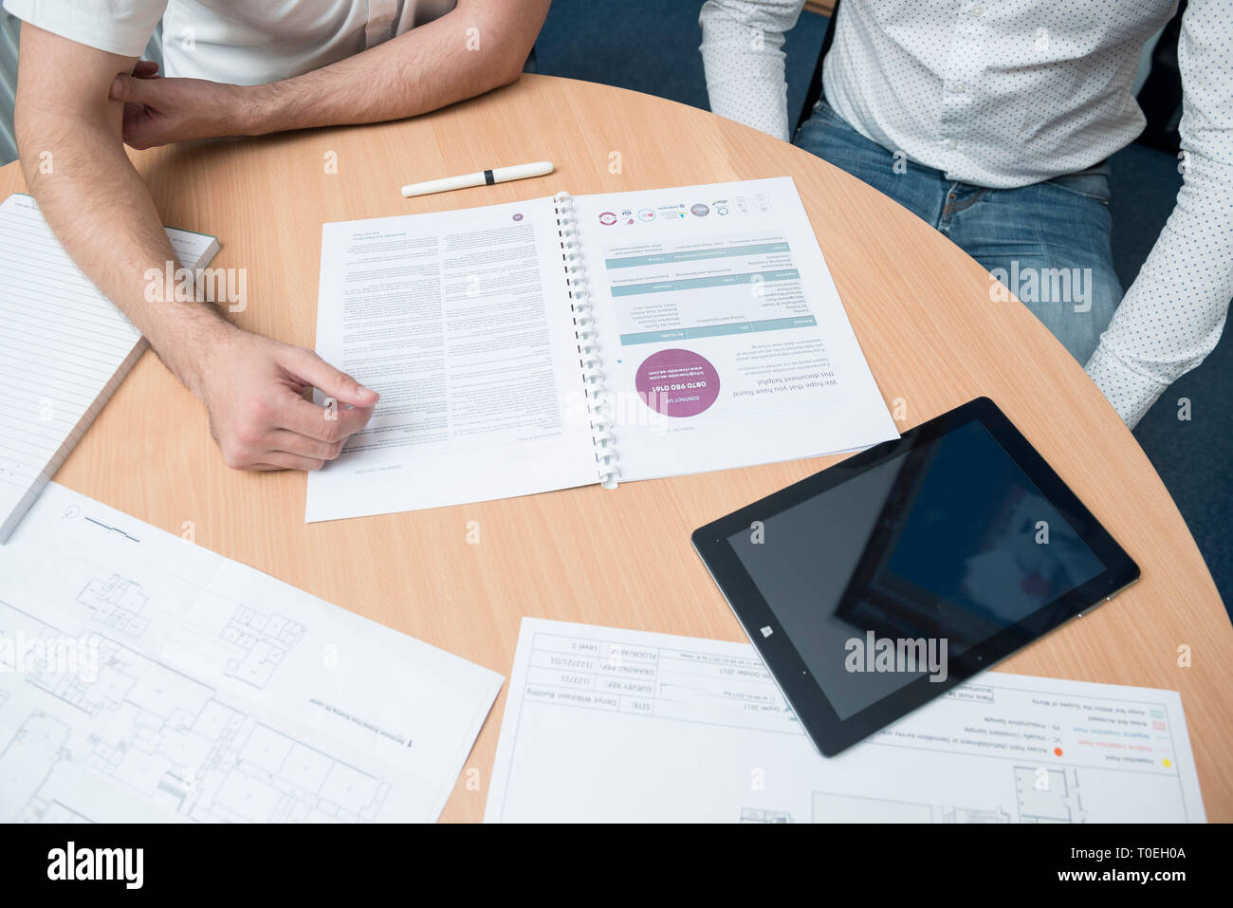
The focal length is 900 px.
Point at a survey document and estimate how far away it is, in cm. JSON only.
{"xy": [771, 771], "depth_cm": 55.4}
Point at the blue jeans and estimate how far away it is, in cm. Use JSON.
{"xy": [1002, 227], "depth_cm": 99.8}
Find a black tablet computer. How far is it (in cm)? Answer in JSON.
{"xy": [908, 571], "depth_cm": 61.1}
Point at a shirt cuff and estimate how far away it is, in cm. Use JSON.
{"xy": [1123, 385], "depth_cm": 87.0}
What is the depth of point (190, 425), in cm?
68.9
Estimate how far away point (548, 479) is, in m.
0.653
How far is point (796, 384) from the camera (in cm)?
69.3
